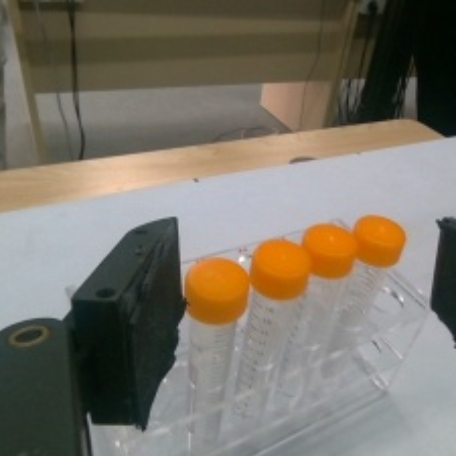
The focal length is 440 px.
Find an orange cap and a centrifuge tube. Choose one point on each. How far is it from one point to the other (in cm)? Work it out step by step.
Orange cap: pixel (217, 278), depth ≈ 14.0 cm
Centrifuge tube: pixel (280, 258), depth ≈ 15.2 cm
Difference in the image plane ≈ 2.1 cm
Depth difference = 15.2 - 14.0 = 1.2 cm
Total distance = √(difference in the image plane² + depth difference²) = √(2.1² + 1.2²) = 2.4 cm
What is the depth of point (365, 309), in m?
0.193
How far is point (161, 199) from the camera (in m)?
0.384
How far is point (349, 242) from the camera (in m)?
0.165
